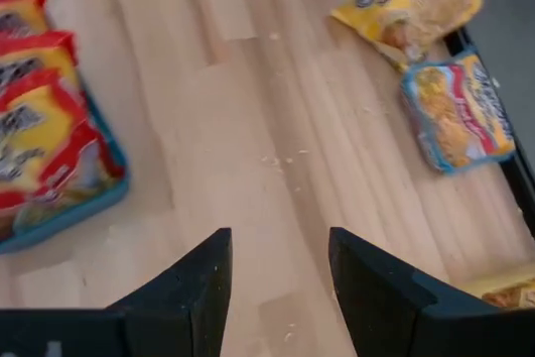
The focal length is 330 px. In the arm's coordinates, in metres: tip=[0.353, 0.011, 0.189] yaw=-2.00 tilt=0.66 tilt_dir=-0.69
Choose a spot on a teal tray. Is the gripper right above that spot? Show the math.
Teal tray: pixel (53, 222)
Spot straight below the gripper: (221, 262)
Gap right in the picture ≈ -0.122 m
Gap up in the picture ≈ 0.022 m
Picture right, in the arm's axes = (cos(yaw), sin(yaw)) = (cos(-2.00), sin(-2.00)) = (-0.416, -0.909)
Picture up, in the arm's axes = (-sin(yaw), cos(yaw)) = (0.909, -0.416)
Move = gap right · picture right + gap up · picture up = -0.122 · (-0.416, -0.909) + 0.022 · (0.909, -0.416) = (0.071, 0.102) m
Target = tip + move = (0.353, 0.011) + (0.071, 0.102) = (0.424, 0.113) m
Length of the move = √(0.071² + 0.102²) = 0.124 m
Lined up (within 0.02 m)? 0.124 ≥ 0.02, so no
